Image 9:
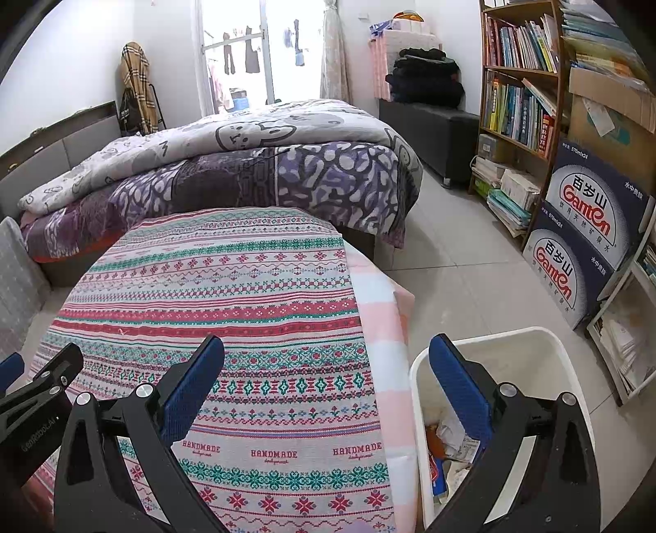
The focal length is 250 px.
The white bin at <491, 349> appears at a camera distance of 24 centimeters.
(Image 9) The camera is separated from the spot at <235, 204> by 53 centimeters.
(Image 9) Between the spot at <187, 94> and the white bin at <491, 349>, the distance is 301 centimeters.
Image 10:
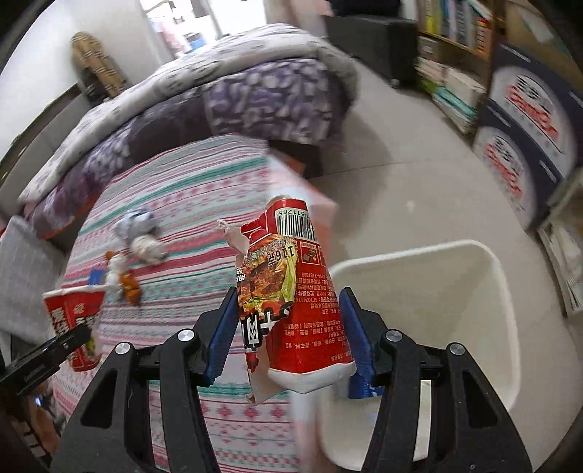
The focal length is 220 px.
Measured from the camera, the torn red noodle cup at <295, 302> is 9 centimeters away.
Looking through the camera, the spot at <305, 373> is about 8 centimeters away.
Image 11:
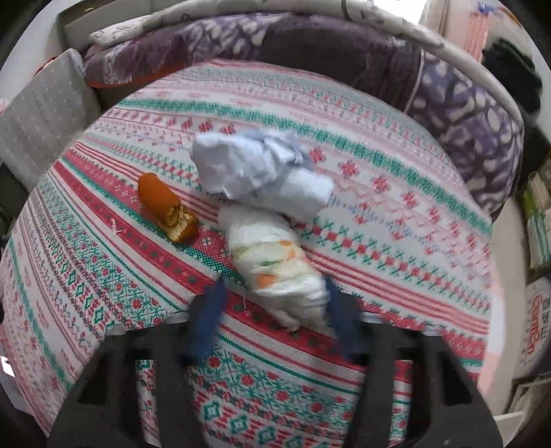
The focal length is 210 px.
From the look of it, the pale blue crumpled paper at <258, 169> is 11 centimeters from the camera.
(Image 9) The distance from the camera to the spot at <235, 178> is 51 centimeters.
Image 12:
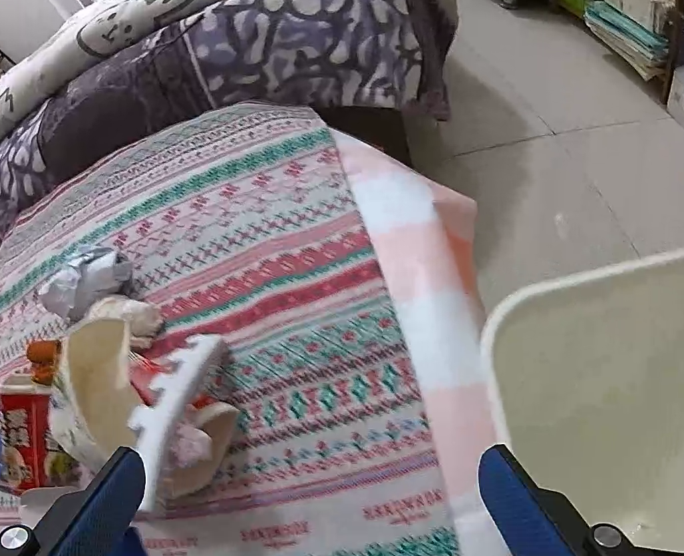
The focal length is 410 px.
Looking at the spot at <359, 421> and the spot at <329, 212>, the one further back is the spot at <329, 212>.
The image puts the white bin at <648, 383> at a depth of 24 centimeters.
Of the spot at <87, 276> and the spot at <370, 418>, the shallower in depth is the spot at <370, 418>.
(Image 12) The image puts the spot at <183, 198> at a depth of 35 centimeters.
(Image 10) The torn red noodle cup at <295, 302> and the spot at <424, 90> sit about 124 centimeters from each other.
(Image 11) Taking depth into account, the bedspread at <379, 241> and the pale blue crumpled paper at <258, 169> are 9 centimeters apart.
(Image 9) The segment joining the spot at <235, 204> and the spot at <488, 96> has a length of 113 centimeters.
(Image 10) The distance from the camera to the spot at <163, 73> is 47 centimeters.
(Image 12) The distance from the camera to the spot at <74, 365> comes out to 17 centimeters.
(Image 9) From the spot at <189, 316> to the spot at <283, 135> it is 46 centimeters.
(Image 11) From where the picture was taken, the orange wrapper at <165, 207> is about 13 centimeters away.
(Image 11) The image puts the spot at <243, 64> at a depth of 29 centimeters.
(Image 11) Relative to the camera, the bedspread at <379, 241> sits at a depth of 14 centimeters.
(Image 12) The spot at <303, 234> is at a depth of 29 centimeters.
